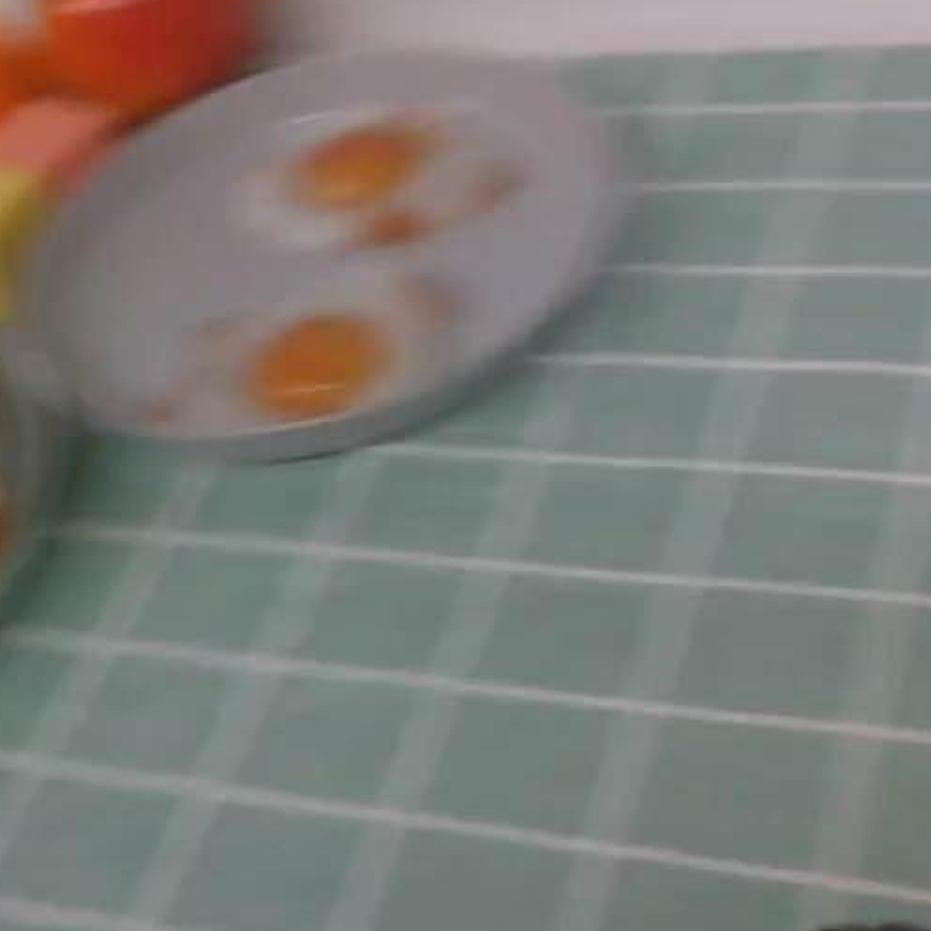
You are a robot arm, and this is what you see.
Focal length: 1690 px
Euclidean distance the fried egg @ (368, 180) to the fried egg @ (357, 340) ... 8.2 centimeters
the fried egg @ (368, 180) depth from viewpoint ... 55.2 centimeters
